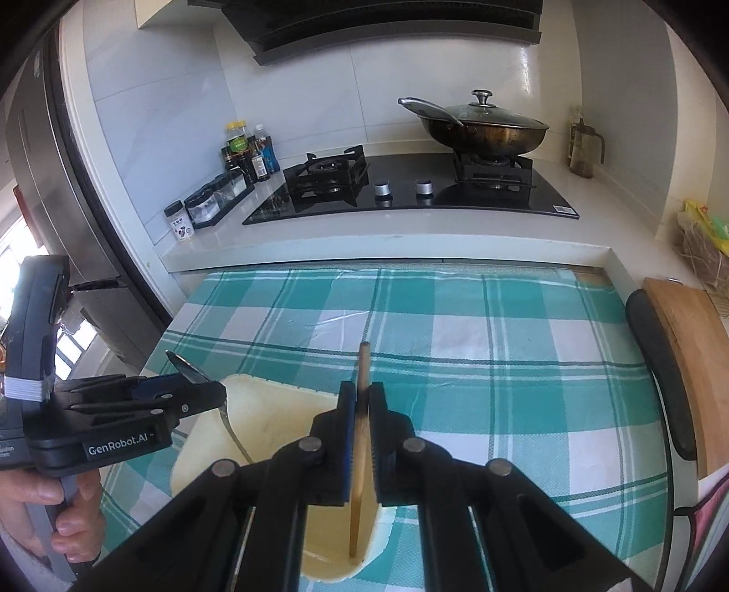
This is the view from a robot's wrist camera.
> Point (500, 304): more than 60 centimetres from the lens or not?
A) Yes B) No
B) No
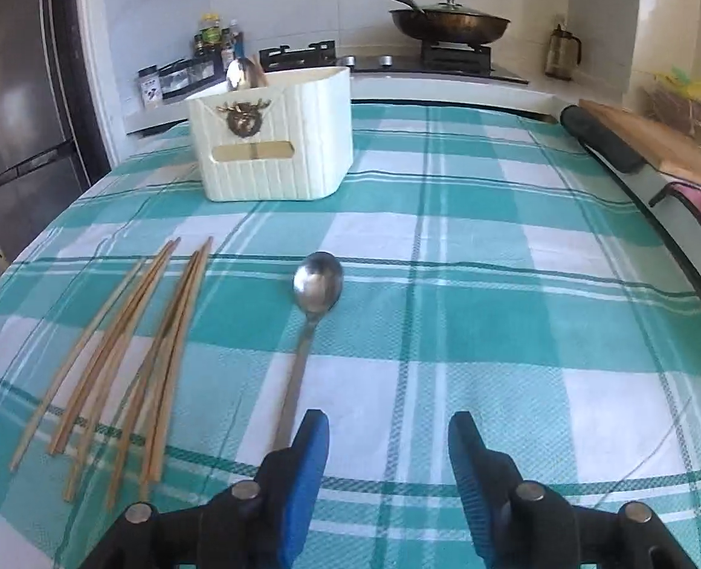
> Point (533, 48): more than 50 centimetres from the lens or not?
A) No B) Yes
B) Yes
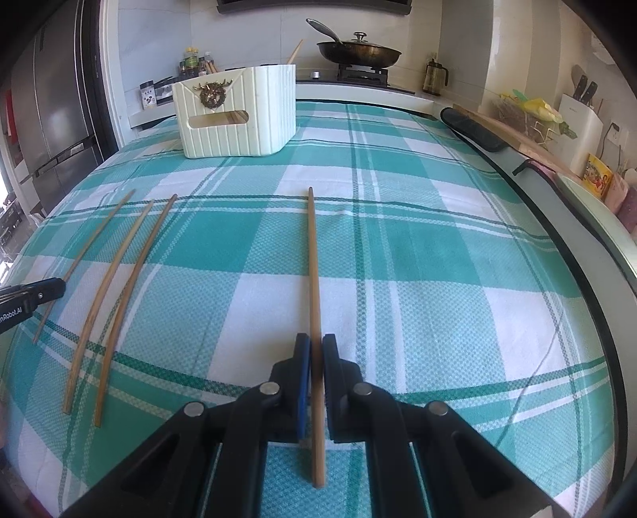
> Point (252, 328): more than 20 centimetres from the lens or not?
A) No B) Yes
A) No
